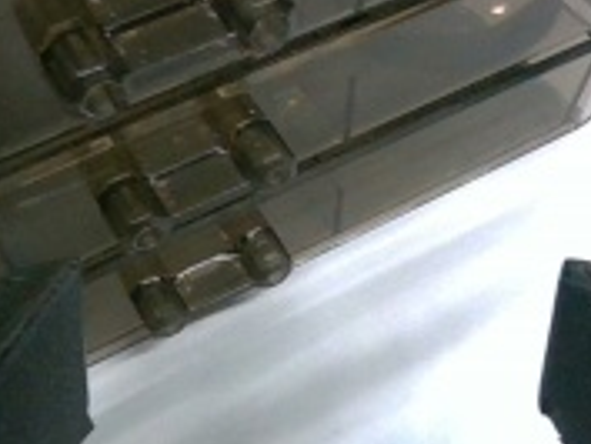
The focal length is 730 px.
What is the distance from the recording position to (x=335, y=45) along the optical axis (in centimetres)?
13.1

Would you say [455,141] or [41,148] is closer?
[41,148]

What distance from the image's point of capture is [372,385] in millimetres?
164

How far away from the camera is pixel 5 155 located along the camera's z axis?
4.28 inches

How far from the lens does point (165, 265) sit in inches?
5.95

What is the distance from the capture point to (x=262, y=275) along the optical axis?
0.160 meters

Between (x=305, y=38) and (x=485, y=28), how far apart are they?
1.76 inches

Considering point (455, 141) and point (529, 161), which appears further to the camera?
point (529, 161)

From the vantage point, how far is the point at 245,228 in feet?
0.513

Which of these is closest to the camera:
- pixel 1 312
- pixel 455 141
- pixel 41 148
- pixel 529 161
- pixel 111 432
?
pixel 1 312

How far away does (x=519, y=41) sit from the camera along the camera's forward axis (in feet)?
0.528

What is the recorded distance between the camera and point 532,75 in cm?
17.4

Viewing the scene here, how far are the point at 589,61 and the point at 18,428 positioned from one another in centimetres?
15.9

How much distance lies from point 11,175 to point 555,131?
0.146m

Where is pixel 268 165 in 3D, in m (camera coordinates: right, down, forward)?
(-0.005, -0.010, 0.131)

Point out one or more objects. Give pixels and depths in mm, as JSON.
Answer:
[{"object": "lowest handle", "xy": [212, 275], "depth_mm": 158}]

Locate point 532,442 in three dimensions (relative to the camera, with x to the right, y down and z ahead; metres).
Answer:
(0.052, 0.048, 0.158)

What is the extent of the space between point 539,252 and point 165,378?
9.7 cm
